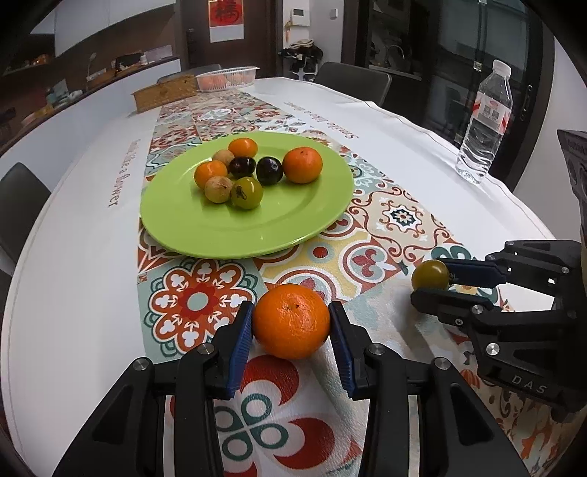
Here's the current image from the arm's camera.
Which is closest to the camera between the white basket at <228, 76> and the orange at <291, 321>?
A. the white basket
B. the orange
B. the orange

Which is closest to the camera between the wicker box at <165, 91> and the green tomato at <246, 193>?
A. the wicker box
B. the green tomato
B. the green tomato

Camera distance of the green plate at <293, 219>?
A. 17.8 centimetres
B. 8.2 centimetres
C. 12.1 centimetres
A. 17.8 centimetres

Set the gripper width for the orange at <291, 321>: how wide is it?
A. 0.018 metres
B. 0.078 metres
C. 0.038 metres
C. 0.038 metres

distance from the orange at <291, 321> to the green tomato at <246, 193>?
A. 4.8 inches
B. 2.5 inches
A. 4.8 inches

